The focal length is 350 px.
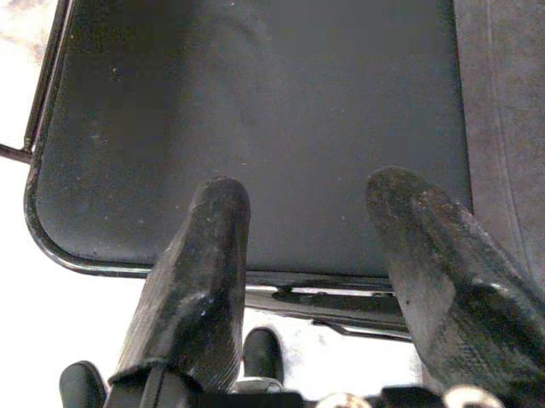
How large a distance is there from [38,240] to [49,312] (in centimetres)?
46.0

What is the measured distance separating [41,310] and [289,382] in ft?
1.594

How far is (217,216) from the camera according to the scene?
71 mm

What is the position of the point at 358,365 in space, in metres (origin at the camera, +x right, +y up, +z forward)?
(0.157, -0.310, 0.640)

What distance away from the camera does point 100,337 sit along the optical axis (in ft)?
2.072

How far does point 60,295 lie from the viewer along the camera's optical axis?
25.56 inches

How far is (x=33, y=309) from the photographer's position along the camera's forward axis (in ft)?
2.109

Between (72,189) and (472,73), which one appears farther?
(472,73)

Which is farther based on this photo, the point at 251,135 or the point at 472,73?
the point at 472,73

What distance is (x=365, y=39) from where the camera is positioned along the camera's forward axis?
34.1 centimetres

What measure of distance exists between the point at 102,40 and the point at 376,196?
0.344 m

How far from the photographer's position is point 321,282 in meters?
0.282

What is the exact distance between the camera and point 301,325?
0.662 m

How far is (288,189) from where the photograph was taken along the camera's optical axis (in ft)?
0.984

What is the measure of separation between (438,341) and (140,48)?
35.4 centimetres

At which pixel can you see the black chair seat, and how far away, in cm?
[256,120], 31.4 cm

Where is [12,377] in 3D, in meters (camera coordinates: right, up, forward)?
(-0.470, -0.320, 0.615)
